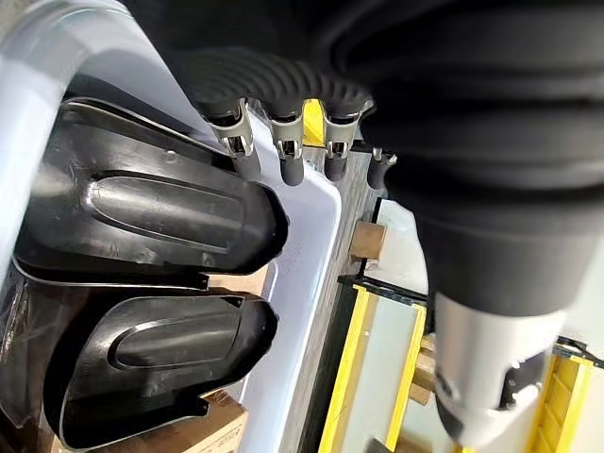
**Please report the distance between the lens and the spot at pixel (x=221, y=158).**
The camera is 33.3 centimetres from the spot at pixel (x=221, y=158).

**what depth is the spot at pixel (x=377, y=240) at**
The depth is 129.1 centimetres.

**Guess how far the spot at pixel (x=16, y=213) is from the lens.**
Roughly 13.7 centimetres.

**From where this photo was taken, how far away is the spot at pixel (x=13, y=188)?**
Roughly 13.2 centimetres.

